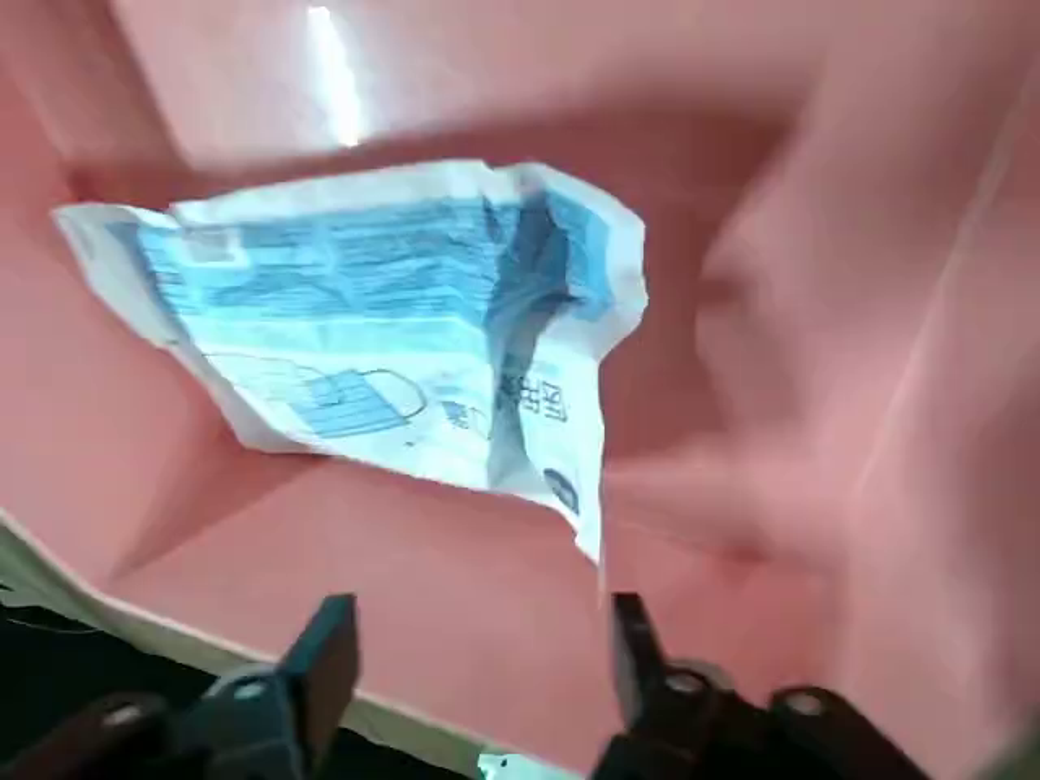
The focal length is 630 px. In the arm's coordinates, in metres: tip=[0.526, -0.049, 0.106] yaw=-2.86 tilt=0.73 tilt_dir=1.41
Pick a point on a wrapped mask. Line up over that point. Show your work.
Wrapped mask: at (389, 342)
Where the gripper would land: (560, 450)
Error right in the picture ≈ -0.063 m
Error up in the picture ≈ 0.017 m
Picture right, in the arm's axes = (cos(yaw), sin(yaw)) = (cos(-2.86), sin(-2.86)) = (-0.961, -0.278)
Picture up, in the arm's axes = (-sin(yaw), cos(yaw)) = (0.278, -0.961)
Move = error right × picture right + error up × picture up = -0.063 × (-0.961, -0.278) + 0.017 × (0.278, -0.961) = (0.065, 0.001) m
Target = tip + move = (0.526, -0.049) + (0.065, 0.001) = (0.591, -0.048) m
Length of the move = √(0.065² + 0.001²) = 0.065 m
Lined up to begin with (within 0.02 m)? 0.065 ≥ 0.02, so no
